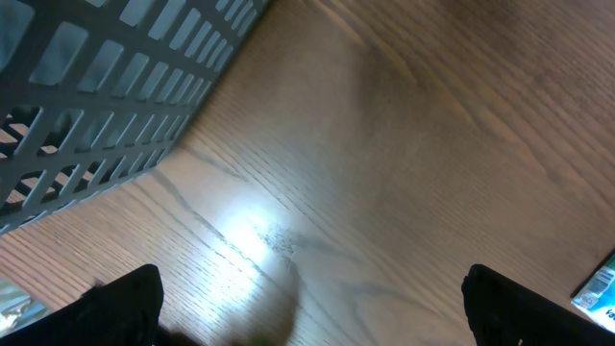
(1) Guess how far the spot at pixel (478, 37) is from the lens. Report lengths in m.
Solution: I'd estimate 0.303 metres.
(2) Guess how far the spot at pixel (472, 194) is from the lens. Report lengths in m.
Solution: I'd estimate 0.319 metres.
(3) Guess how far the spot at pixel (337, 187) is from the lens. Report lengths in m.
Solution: I'd estimate 0.327 metres.
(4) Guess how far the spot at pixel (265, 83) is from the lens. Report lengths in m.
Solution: I'd estimate 0.321 metres.
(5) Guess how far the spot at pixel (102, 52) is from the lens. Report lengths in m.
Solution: I'd estimate 0.143 metres.
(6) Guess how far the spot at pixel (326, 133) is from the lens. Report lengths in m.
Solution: I'd estimate 0.322 metres.
